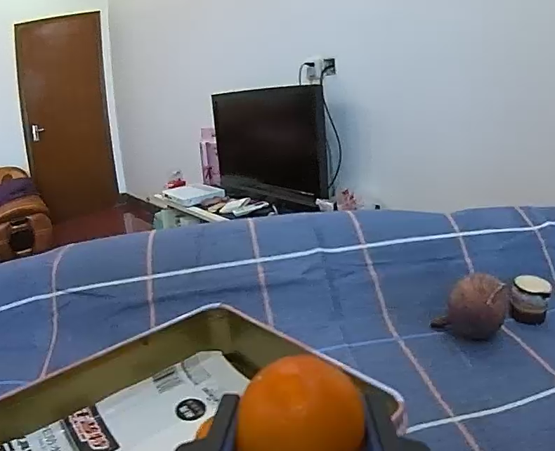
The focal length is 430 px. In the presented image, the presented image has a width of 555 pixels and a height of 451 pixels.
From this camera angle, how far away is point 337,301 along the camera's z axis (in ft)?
1.080

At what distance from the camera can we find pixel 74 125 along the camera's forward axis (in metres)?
3.844

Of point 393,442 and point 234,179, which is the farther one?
point 234,179

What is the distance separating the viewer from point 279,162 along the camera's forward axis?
5.933 ft

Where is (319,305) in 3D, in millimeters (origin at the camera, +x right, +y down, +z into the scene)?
(32, 62, 326)

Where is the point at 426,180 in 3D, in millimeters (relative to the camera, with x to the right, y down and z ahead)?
(502, -166, 1407)

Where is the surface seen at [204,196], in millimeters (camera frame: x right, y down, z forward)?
(-362, -150, 2131)

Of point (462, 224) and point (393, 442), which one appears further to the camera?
point (462, 224)

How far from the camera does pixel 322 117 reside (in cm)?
157.1

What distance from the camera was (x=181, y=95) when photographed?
2.767 meters

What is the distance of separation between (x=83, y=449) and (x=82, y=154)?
4.245 m

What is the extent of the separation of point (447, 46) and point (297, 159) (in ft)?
2.423

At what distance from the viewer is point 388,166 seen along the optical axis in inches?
60.43

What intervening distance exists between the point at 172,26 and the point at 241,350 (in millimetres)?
2914

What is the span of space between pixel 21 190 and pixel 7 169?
0.461 meters

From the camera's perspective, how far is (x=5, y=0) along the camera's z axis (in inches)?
123.71

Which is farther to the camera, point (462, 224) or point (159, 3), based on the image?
point (159, 3)

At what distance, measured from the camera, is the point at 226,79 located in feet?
7.484

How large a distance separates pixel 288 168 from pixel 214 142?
2.256 ft

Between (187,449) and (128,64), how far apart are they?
393.7 cm

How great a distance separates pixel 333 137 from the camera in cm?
172.4

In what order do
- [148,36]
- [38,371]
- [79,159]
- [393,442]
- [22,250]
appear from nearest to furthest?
[393,442] < [38,371] < [22,250] < [148,36] < [79,159]

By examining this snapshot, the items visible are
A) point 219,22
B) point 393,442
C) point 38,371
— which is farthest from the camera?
point 219,22
